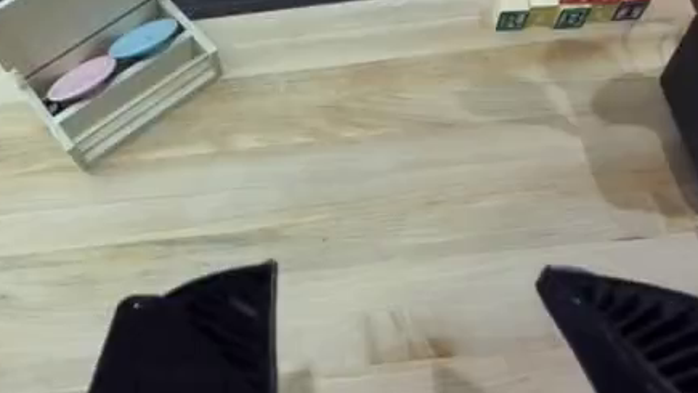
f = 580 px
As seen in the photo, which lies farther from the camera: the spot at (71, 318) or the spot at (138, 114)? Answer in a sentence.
Comparing the spot at (138, 114) and the spot at (71, 318), the more distant object is the spot at (138, 114).

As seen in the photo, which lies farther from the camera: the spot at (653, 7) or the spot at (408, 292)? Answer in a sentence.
Comparing the spot at (408, 292) and the spot at (653, 7), the more distant object is the spot at (653, 7).

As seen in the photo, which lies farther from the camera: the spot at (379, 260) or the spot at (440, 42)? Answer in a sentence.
Comparing the spot at (440, 42) and the spot at (379, 260), the more distant object is the spot at (440, 42).

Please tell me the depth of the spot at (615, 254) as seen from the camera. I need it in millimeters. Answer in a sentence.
Along the camera's viewing axis, the spot at (615, 254) is 557 mm out.

